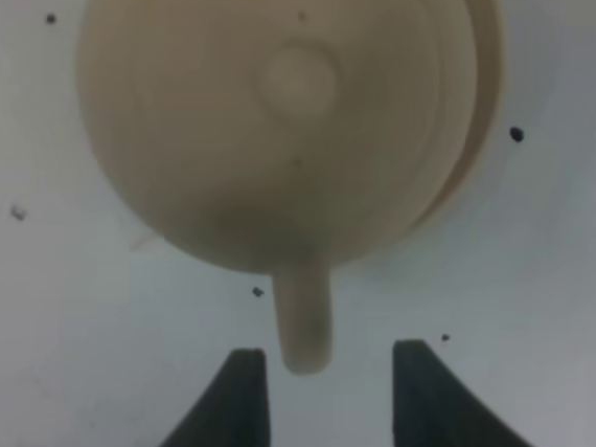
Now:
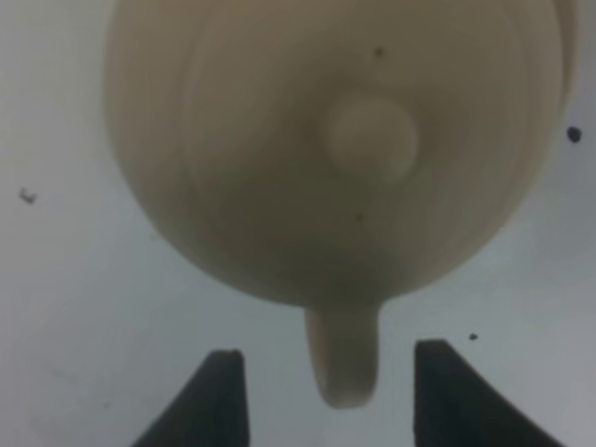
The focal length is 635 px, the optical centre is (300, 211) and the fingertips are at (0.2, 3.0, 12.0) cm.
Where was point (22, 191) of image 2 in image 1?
[13, 207]
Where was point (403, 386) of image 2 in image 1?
[385, 392]
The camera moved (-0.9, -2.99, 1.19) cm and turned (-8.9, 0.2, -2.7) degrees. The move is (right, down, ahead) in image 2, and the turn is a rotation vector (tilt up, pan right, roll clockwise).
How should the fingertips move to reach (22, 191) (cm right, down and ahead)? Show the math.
Same point in image 1: (13, 207)
Lens distortion: small
Without the rotation = (13, 207) rotated by (8.9, -0.2, 2.7) degrees = (9, 94)
Parallax in y = 94 - 191 = -97 px
Pixels from centre = 94 - 211 = -117 px
Depth = (focal length × move down - pixels from centre × move ahead) / parallax = (635 × (-2.99) - (-117) × 1.19) / (-97) = (-1898.65 - (-139.23)) / (-97) = -1759.42 / (-97) = 18.1 cm
Right of the camera = (x - centre x) × depth / focal length = (22 - 300) × 18.1 / 635 = -7.9 cm
Down from the camera = (y - centre y) × depth / focal length = (191 - 211) × 18.1 / 635 = -0.6 cm
Offset = (right, down, depth) - fingertips = (-7.9, -0.6, 18.1) - (0.2, 3.0, 12.0) = (-8.1, -3.6, 6.1) cm
If I closed now, would that point be between the fingertips? no
